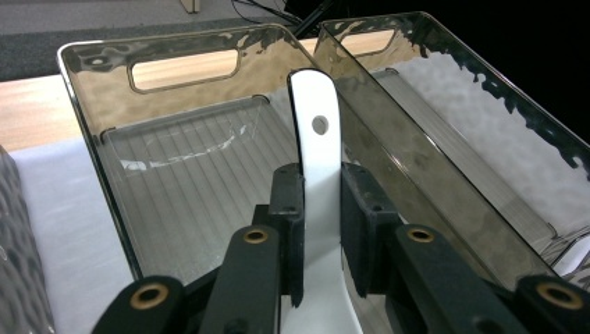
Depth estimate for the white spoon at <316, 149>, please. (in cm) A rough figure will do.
9 cm or so.

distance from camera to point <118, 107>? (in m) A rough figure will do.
I'd say 0.22 m.

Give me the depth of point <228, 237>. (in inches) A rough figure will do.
Looks like 8 in.

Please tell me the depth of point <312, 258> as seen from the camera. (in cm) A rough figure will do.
9 cm from the camera.

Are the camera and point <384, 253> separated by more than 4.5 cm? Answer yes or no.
yes

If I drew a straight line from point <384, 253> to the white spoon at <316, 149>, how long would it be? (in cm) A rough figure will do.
That's roughly 3 cm.

